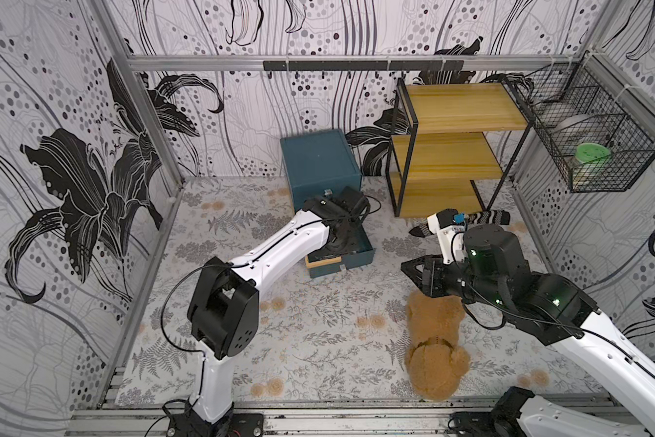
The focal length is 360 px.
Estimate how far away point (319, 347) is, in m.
0.875
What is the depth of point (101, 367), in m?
0.879
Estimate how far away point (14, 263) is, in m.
0.635
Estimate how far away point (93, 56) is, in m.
0.828
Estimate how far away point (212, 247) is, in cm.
106.8
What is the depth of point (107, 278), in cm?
89.6
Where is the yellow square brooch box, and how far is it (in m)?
(312, 260), 0.897 m
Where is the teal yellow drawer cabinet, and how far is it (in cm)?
(314, 167), 95.7 cm
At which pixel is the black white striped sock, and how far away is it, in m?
(497, 217), 1.103 m
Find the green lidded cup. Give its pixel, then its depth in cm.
(586, 152), 80.9 cm
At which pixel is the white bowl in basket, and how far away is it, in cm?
(583, 128), 80.5 cm
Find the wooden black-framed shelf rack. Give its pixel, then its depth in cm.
(432, 165), 100.4 cm
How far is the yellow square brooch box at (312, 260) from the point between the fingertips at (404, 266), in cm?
28.3
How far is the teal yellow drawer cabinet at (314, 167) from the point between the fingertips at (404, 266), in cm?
39.6
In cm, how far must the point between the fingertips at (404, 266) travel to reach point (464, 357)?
25.0
